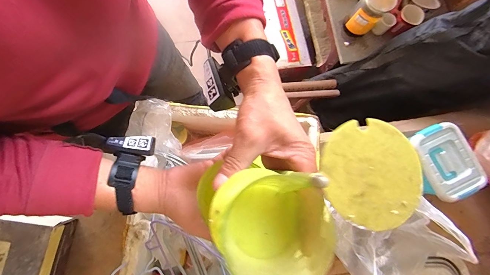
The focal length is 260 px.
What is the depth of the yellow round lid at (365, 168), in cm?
19.9
